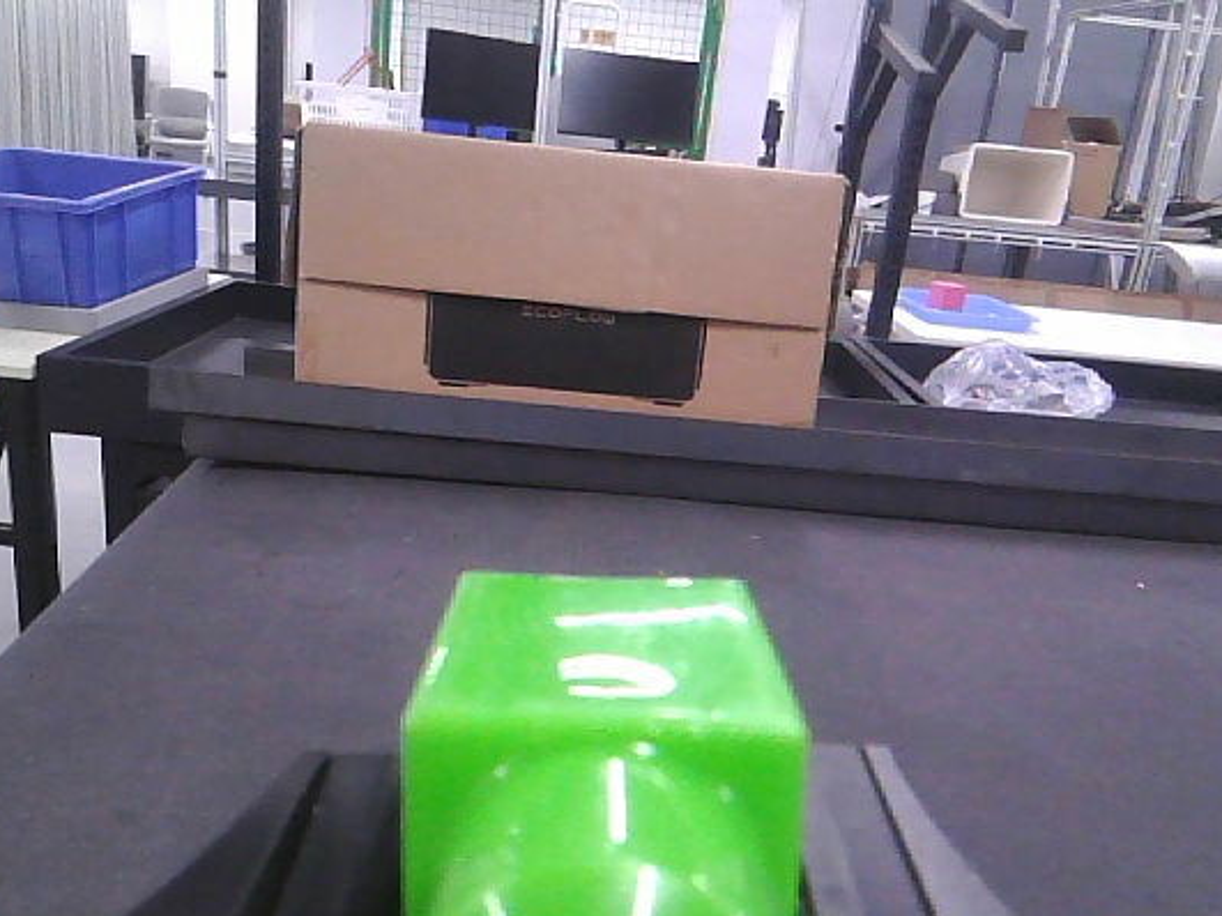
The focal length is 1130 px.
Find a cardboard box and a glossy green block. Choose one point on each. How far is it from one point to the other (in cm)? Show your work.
Cardboard box: at (567, 277), depth: about 95.7 cm
Glossy green block: at (606, 693), depth: about 9.2 cm
Offset in the image plane: about 20.5 cm
Depth offset = 95.7 - 9.2 = 86.5 cm
Distance = sqrt(offset in the image plane^2 + depth offset^2) = sqrt(20.5^2 + 86.5^2) = 88.9 cm
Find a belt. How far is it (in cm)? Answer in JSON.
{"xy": [1108, 693], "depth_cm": 73.8}
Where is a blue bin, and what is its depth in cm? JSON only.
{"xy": [26, 219], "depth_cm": 144.9}
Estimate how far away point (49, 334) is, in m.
1.469
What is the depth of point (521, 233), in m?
0.946
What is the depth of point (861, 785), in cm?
10.6
